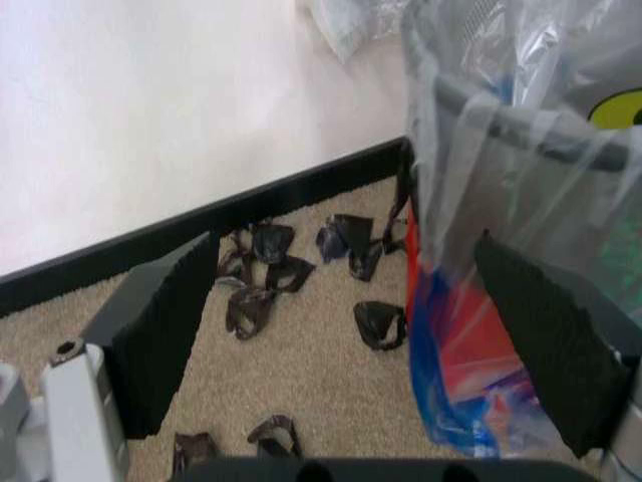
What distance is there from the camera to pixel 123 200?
1.447ft

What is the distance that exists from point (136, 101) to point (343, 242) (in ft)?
0.97

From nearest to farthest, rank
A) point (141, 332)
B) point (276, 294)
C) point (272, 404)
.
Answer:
point (141, 332) < point (272, 404) < point (276, 294)

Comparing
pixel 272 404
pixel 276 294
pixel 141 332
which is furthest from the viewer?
pixel 276 294

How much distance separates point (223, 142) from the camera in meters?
0.44

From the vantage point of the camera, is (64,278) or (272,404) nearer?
(272,404)

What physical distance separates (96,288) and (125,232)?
0.08 metres

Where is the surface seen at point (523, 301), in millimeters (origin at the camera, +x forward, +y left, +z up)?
(96, -60, -13)

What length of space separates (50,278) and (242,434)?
1.128ft

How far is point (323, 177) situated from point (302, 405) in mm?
260

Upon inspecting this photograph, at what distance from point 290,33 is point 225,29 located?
7.7 cm

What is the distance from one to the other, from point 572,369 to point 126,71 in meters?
0.44

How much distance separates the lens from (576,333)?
0.08 metres

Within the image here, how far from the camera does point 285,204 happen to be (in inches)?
20.20

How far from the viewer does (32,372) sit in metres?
0.42

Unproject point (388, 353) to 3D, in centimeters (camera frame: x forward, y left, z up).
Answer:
(37.9, -8.1, -9.6)

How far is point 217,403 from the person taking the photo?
14.53 inches

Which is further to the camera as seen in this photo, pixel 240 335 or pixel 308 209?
pixel 308 209

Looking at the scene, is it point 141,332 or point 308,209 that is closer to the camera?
point 141,332

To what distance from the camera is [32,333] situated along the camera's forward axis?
17.83 inches

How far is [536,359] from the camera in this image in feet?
0.30

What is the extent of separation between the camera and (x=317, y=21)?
1.147ft

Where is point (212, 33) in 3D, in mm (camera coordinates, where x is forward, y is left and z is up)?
(372, 123, 180)
